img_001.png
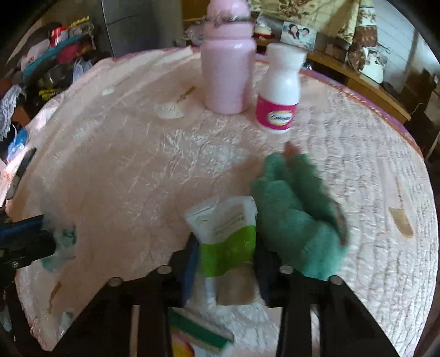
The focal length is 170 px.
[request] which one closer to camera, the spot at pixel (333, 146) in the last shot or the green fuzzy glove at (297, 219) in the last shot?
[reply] the green fuzzy glove at (297, 219) in the last shot
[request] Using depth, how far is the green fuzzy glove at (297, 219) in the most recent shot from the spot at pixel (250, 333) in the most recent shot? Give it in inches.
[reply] 3.7 in
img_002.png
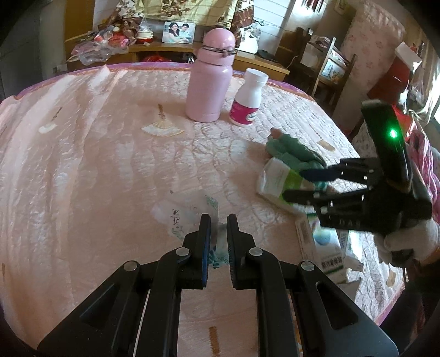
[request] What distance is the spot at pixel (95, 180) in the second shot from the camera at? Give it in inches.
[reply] 7.0 in
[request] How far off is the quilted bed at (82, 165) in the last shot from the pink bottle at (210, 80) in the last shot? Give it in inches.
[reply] 9.0 in
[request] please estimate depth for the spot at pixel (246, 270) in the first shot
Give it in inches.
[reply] 3.6 in
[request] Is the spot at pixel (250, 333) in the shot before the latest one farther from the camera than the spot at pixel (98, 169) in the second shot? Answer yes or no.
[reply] no
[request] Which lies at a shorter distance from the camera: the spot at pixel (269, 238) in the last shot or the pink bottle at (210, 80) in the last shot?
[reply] the spot at pixel (269, 238) in the last shot
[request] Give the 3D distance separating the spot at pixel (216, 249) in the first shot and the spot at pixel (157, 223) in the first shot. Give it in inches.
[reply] 2.6 in
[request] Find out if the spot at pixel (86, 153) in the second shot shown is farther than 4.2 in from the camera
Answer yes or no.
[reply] yes
